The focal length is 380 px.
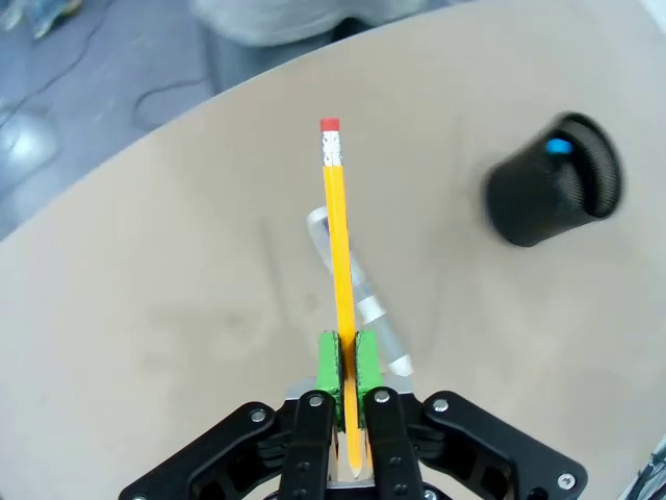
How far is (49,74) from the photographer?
1.208 metres

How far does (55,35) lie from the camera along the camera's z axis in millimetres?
1236

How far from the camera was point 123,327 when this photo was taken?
0.846 feet

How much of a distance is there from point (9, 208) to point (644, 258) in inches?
72.36

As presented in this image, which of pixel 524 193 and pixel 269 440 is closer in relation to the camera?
pixel 269 440

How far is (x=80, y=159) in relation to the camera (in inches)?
46.30

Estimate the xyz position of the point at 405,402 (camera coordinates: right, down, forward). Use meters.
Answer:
(0.022, 0.045, 0.107)

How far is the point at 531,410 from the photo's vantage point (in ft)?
0.933

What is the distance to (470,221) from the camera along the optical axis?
30.4 cm

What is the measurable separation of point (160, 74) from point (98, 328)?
1.359m

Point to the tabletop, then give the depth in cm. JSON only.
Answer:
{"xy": [157, 311], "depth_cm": 26.4}

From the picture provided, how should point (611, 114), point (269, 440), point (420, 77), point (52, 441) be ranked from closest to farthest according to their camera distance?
point (269, 440) → point (52, 441) → point (420, 77) → point (611, 114)

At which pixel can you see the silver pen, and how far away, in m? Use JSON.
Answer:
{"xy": [367, 302], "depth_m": 0.275}

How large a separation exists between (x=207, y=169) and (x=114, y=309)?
0.134 meters

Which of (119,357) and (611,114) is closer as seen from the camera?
(119,357)

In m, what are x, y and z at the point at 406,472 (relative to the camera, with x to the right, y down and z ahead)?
(0.017, 0.050, 0.076)

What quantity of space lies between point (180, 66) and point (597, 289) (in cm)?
151.2

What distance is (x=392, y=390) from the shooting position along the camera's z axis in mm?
110

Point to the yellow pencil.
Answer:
[333, 241]

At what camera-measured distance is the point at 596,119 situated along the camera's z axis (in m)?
0.346
